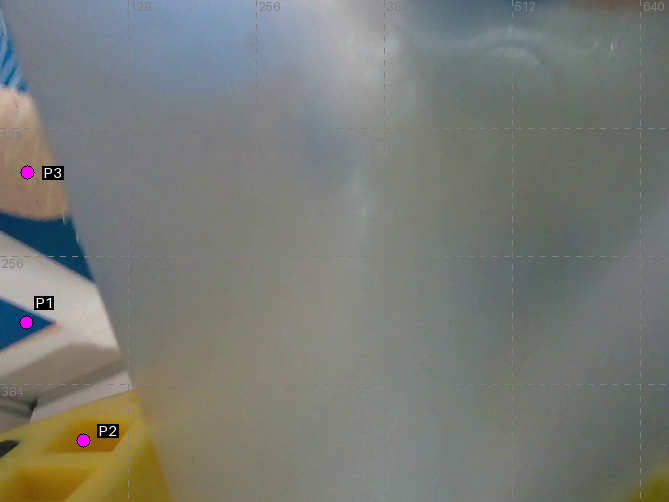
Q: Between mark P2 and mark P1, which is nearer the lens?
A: Mark P2.
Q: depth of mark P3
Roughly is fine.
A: About 45 centimetres.
